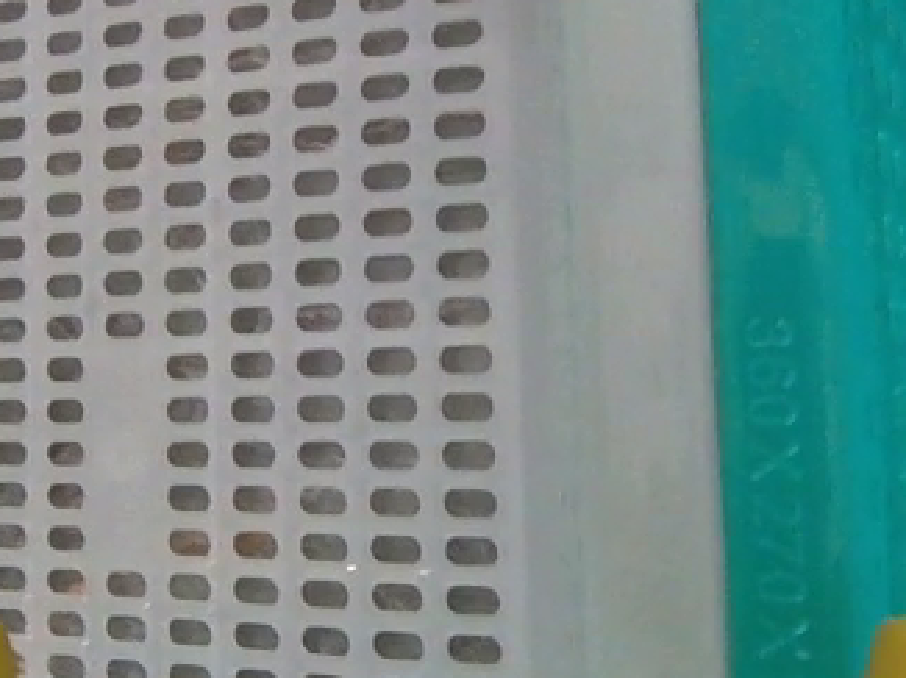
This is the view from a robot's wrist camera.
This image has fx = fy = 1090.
If we want the gripper closer to the white basket at (120, 193), do we nudge it right or left?
Answer: left
Quick check: if the gripper pushes 8 cm straight ahead, do the fingertips go beyond the white basket at (120, 193)?
Answer: No.
